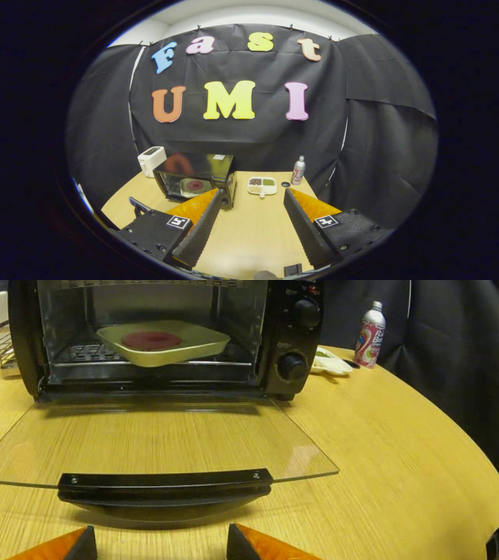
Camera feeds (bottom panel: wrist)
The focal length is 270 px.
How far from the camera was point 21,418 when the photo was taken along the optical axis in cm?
20.6

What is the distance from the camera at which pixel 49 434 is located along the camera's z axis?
0.199 meters

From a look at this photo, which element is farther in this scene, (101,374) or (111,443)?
(101,374)

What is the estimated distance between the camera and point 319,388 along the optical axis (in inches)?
16.05

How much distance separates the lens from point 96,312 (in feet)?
1.111

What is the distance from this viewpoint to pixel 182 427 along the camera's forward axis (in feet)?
0.834

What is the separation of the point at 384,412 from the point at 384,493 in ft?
0.680

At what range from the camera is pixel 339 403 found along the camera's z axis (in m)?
0.381

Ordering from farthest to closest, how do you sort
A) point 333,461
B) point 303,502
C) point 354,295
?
point 354,295, point 333,461, point 303,502

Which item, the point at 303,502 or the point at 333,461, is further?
the point at 333,461

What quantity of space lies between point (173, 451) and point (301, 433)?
0.142 meters

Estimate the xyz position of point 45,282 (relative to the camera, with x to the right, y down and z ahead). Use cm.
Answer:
(-18.7, -16.3, 16.8)

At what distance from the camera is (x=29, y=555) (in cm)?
7.4

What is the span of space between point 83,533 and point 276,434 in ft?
0.683

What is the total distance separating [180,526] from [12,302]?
0.271 metres

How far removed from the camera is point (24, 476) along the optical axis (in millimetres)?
149

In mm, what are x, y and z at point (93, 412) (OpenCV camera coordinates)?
(-165, -10, 243)

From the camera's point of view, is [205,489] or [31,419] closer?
[205,489]

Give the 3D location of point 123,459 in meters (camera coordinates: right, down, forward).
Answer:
(-0.103, 0.039, 0.198)

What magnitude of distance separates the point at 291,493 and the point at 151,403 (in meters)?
0.186

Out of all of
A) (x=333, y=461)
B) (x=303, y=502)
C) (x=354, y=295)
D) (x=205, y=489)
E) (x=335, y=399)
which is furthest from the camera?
(x=354, y=295)

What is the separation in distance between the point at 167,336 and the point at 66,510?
0.835 ft

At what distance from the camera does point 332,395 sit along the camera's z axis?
0.397m
